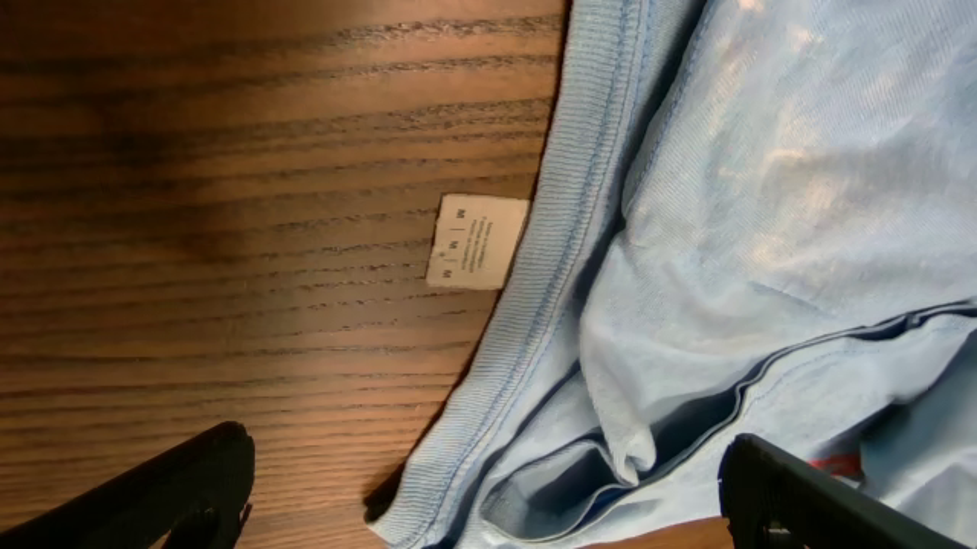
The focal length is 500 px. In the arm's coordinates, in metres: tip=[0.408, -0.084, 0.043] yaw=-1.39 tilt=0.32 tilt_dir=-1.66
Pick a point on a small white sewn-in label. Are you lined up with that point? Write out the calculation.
Small white sewn-in label: pixel (477, 241)
Where the gripper would land: (429, 304)
Error right in the picture ≈ 0.013 m
Error up in the picture ≈ 0.018 m
Picture right, in the arm's axes = (cos(yaw), sin(yaw)) = (cos(-1.39), sin(-1.39)) = (0.180, -0.984)
Picture up, in the arm's axes = (-sin(yaw), cos(yaw)) = (0.984, 0.180)
Move = error right × picture right + error up × picture up = 0.013 × (0.180, -0.984) + 0.018 × (0.984, 0.180) = (0.020, -0.010) m
Goal = tip + move = (0.408, -0.084) + (0.020, -0.010) = (0.428, -0.094) m
Length of the move = √(0.020² + (-0.010)²) = 0.022 m
Lined up (within 0.02 m)? 0.022 ≥ 0.02, so no
